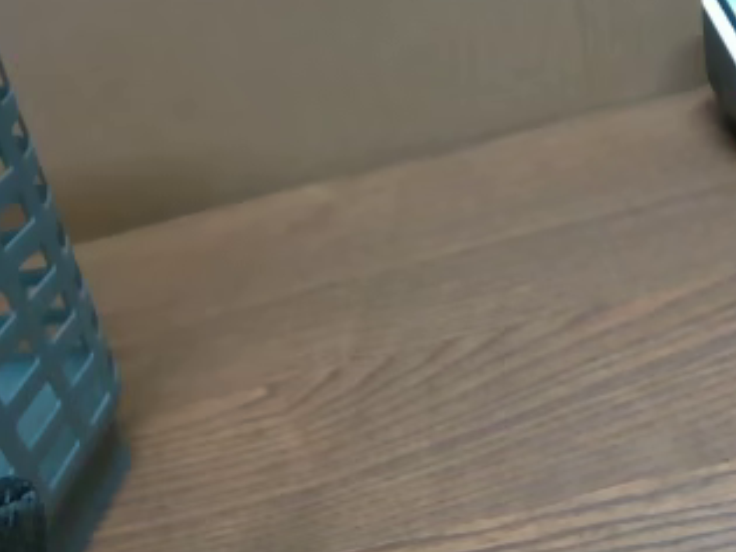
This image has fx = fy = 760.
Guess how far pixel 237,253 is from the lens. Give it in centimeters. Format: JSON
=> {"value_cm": 56.3}
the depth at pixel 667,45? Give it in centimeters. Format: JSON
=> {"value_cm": 58.2}
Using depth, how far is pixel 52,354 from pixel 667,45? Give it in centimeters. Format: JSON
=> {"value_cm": 49.7}
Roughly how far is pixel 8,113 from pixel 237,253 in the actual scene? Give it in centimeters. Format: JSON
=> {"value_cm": 25.5}
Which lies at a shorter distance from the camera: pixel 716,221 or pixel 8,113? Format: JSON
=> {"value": "pixel 8,113"}
